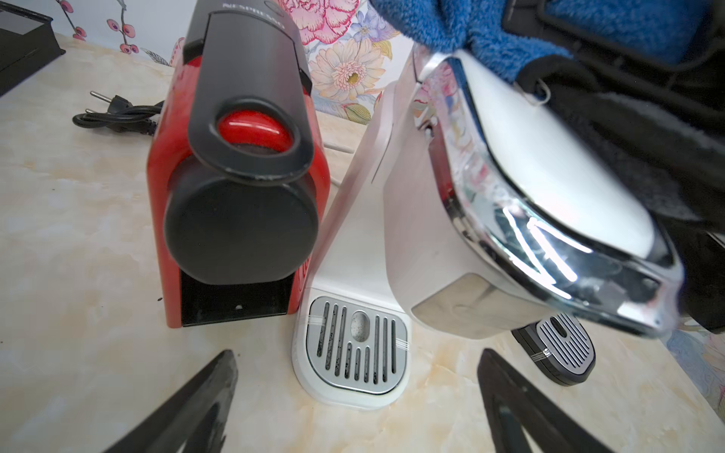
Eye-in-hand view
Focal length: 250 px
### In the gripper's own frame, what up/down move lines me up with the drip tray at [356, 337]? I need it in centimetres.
11.8 cm down

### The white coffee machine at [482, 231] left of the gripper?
No

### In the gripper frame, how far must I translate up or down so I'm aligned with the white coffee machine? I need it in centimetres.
5.4 cm up

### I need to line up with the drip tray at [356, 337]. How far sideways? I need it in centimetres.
0.3 cm to the left

